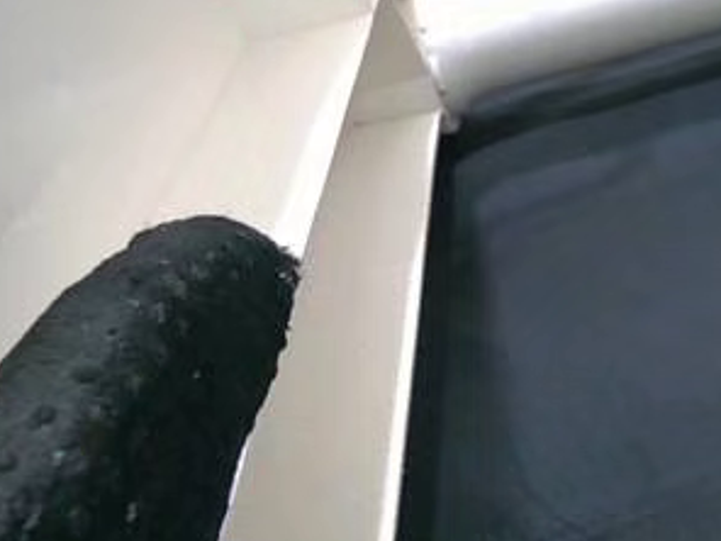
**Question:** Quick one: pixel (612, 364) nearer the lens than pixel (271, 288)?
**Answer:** No.

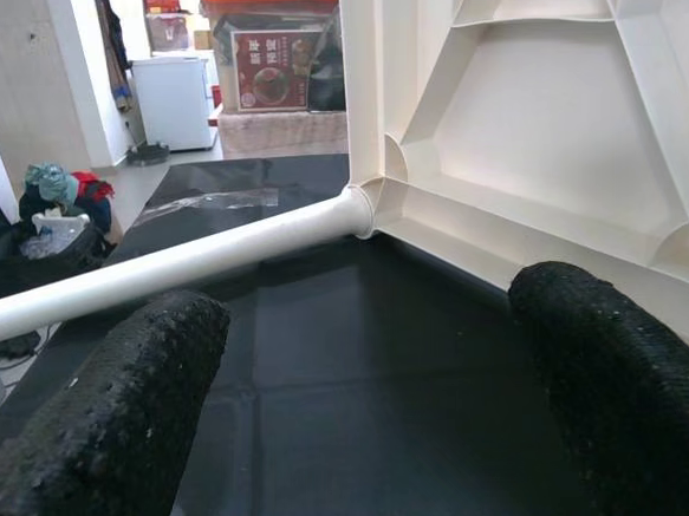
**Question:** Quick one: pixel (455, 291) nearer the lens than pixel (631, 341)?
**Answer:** No.

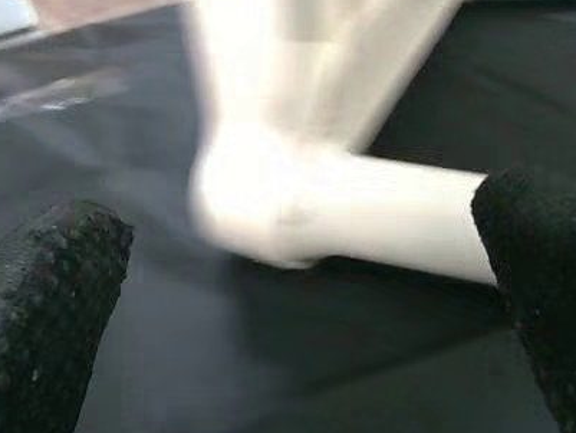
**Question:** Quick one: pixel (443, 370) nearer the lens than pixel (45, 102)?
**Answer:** Yes.

